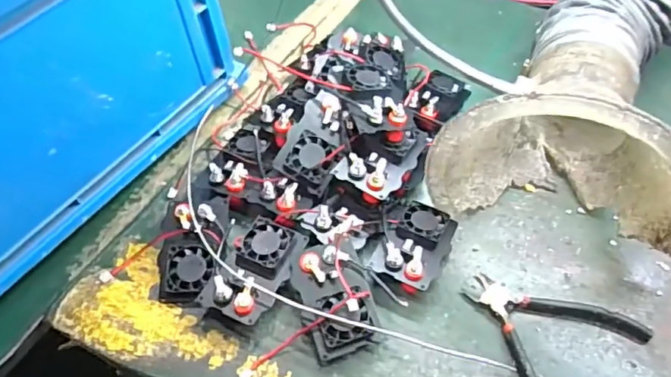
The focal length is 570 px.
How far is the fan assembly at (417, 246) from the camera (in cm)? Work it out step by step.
Edge pixels: (437, 209), (407, 291)
Physical size: about 7.7 cm
Size in the image = sqrt((437 - 407)^2 + (291 - 209)^2) = 87 px
Distance from the camera = focal length * physical size / size in the image = 570 * 7.7 / 87 = 50.4 cm
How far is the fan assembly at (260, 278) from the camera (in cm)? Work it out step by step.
Edge pixels: (275, 223), (229, 319)
Physical size: about 9.1 cm
Size in the image = sqrt((275 - 229)^2 + (319 - 223)^2) = 106 px
Distance from the camera = focal length * physical size / size in the image = 570 * 9.1 / 106 = 48.9 cm
